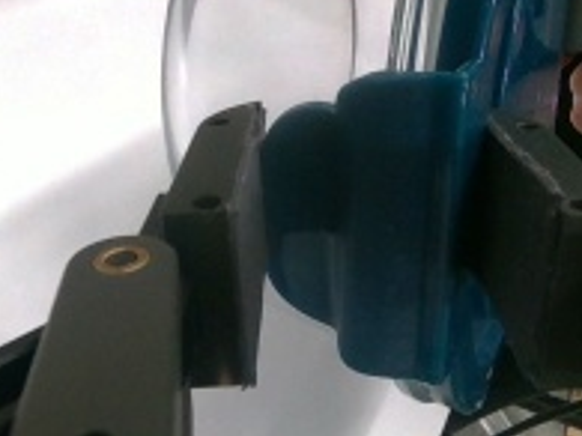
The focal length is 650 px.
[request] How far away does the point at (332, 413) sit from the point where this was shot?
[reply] Somewhere near 0.243 m.
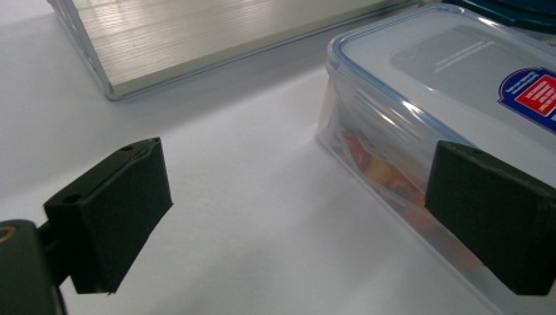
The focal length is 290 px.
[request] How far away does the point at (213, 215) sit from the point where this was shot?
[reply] Somewhere near 0.154 m.
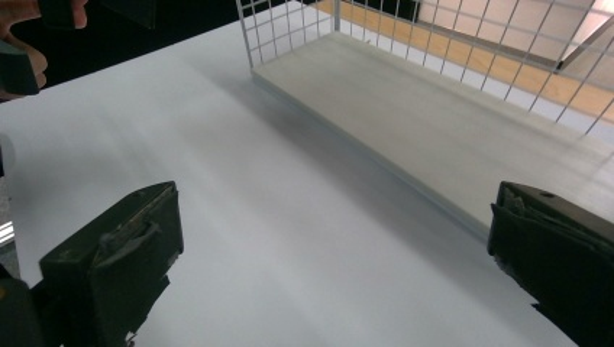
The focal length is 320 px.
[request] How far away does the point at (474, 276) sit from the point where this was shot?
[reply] Somewhere near 0.223 m.
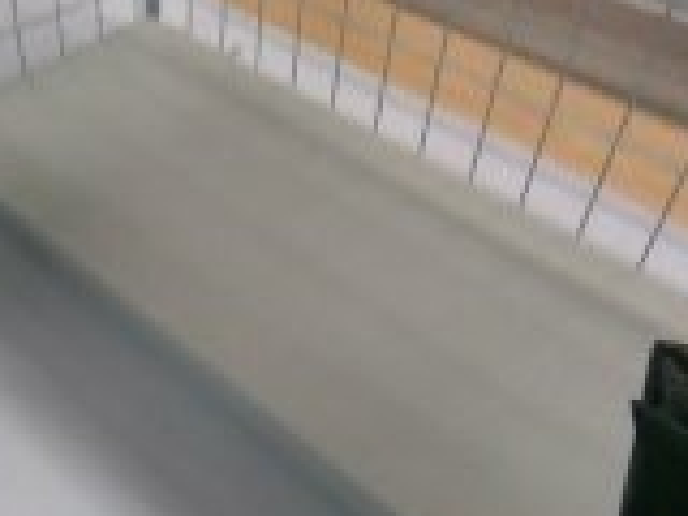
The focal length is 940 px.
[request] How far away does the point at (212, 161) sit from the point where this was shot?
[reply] Somewhere near 0.413 m.
